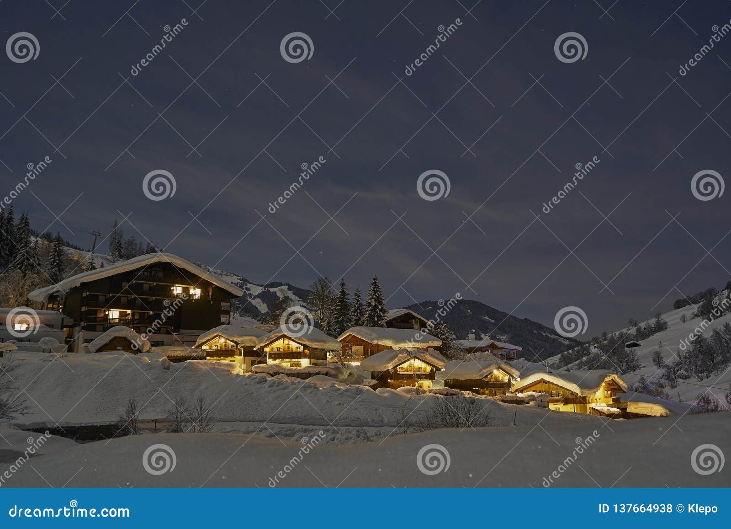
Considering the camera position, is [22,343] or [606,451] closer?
[606,451]

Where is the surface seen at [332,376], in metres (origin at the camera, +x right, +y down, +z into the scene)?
(-3.11, 10.65, 42.06)

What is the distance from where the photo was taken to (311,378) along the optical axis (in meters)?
38.4

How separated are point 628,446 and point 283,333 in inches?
1495

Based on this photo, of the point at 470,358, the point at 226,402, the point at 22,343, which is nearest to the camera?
the point at 226,402

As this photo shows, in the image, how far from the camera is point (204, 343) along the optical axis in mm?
45469

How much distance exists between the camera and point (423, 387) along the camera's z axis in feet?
145

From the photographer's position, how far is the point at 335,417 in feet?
95.1

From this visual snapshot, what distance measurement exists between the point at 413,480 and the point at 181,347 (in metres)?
42.9

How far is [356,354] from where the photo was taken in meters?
53.5

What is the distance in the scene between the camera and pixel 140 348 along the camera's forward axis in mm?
43688

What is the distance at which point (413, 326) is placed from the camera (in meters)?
68.6

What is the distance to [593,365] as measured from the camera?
64750 mm

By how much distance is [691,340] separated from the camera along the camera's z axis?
161 feet

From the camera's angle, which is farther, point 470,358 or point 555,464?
point 470,358

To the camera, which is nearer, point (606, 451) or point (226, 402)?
point (606, 451)

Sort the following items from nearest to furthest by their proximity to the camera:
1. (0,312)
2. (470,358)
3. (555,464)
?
(555,464) < (0,312) < (470,358)

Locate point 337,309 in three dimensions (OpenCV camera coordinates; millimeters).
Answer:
(-4009, 6560, 64125)

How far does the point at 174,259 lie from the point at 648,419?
51847 millimetres

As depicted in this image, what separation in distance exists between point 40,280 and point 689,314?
366ft

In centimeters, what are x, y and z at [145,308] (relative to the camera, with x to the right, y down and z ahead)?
(-2577, 513, 5169)

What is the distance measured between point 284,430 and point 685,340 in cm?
4999

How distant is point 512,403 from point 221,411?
77.3 feet
